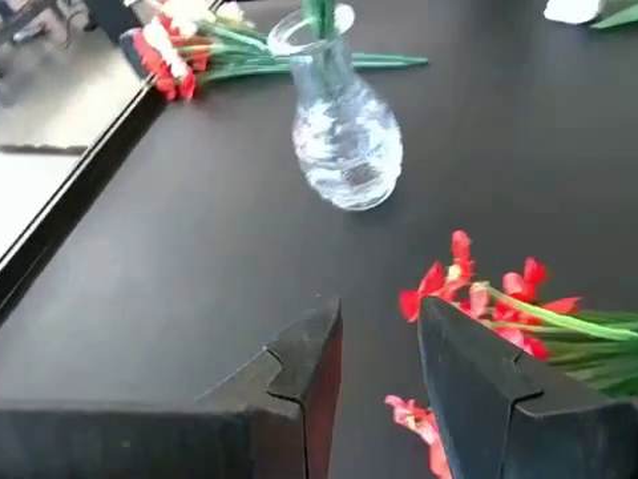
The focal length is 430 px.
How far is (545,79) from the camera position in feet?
1.13

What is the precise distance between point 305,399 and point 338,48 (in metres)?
0.23

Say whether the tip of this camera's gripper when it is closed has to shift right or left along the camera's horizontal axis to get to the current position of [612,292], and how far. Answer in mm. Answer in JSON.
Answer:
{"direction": "right", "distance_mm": 146}

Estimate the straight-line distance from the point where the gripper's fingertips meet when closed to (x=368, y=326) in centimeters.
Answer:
16.0

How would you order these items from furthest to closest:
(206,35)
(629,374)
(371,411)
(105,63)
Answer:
(105,63), (206,35), (371,411), (629,374)

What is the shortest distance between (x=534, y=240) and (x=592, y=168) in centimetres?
7.1

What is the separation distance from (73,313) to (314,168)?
0.740 feet

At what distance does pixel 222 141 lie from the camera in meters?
0.43

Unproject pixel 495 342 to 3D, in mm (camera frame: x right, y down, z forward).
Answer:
(32, 19, 76)

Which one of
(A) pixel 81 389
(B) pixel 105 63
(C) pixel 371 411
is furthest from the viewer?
(B) pixel 105 63

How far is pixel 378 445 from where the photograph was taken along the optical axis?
0.727 ft

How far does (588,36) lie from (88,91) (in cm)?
301.8

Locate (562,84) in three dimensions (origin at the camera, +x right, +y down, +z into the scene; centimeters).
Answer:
(19.7, -12.5, 33.5)

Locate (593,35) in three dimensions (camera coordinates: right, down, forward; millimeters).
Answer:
(240, -178, 360)

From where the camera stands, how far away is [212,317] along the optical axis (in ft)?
1.00

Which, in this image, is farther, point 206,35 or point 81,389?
point 206,35

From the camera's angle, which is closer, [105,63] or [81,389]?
[81,389]

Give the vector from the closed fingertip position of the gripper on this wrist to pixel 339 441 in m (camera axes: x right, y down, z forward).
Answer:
(-0.006, 0.088, 0.120)

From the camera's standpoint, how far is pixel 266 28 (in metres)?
0.54

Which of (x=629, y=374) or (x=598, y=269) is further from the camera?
(x=598, y=269)

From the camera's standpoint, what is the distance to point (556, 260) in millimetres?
250

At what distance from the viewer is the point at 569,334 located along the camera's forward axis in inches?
6.75

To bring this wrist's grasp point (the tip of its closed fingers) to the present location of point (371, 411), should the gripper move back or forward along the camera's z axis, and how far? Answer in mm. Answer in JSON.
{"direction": "forward", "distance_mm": 125}

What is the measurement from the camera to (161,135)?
1.555 feet

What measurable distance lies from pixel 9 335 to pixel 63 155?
2358 mm

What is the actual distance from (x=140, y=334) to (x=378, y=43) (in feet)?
1.19

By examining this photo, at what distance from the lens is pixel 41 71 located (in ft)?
10.37
